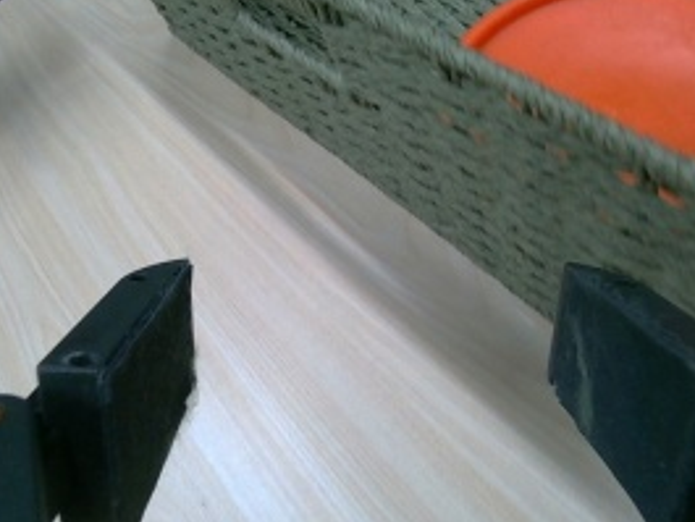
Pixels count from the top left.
**Question:** How much farther from the camera is the orange bowl at 664,64 than the basket wall at 496,137?
**Answer:** ~92 millimeters

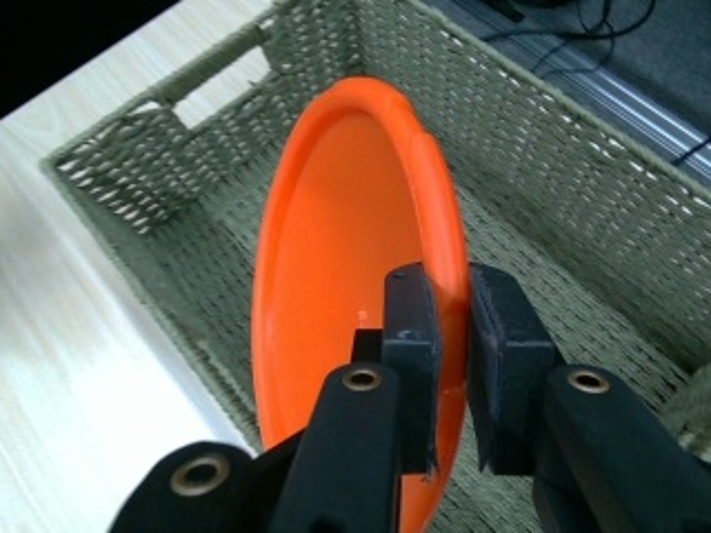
**Question:** How much farther from the camera is point 27,338 than the plate at 338,256?
**Answer:** ~210 millimeters

